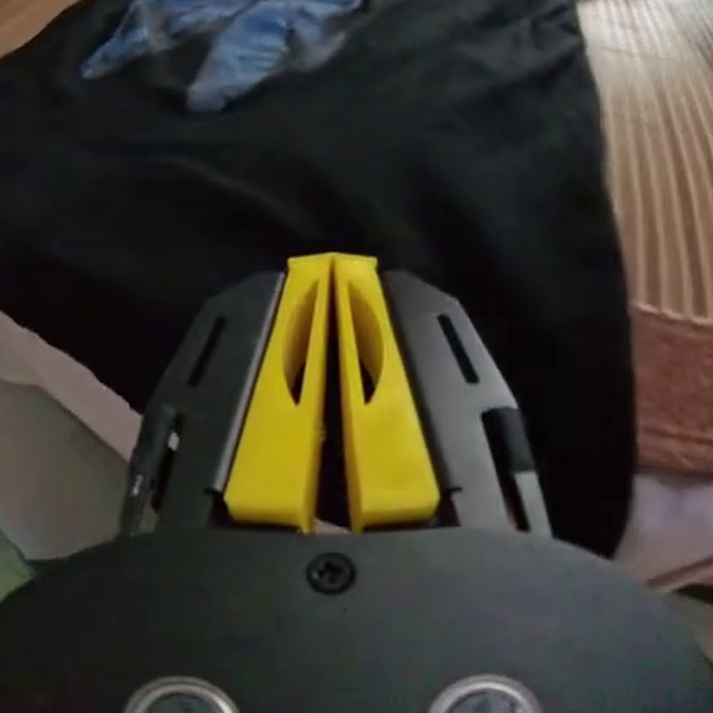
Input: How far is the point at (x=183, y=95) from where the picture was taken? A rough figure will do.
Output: about 30 centimetres
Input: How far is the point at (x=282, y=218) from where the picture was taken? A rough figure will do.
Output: about 24 centimetres
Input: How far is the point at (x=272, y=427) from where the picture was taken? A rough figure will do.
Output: about 8 centimetres
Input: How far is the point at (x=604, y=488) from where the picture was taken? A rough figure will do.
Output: about 15 centimetres
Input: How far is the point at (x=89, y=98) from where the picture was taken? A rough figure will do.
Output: about 31 centimetres
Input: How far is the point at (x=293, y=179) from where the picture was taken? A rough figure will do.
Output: about 25 centimetres
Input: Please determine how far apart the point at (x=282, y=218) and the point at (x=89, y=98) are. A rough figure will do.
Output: about 25 centimetres
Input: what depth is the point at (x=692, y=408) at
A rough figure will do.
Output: about 16 centimetres
